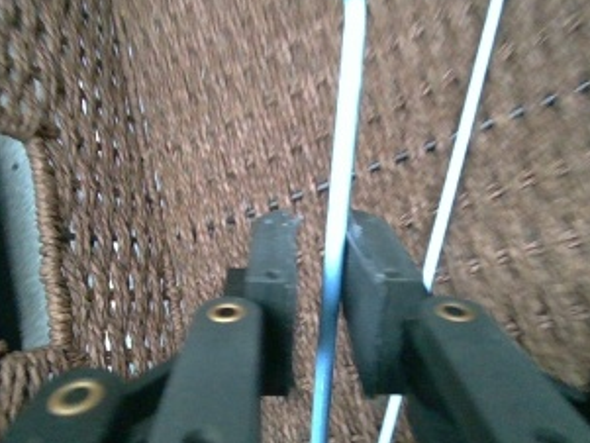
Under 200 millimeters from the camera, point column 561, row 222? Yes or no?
Yes

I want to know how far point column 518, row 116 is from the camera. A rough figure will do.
170 millimeters

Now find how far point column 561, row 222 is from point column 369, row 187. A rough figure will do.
72 millimeters

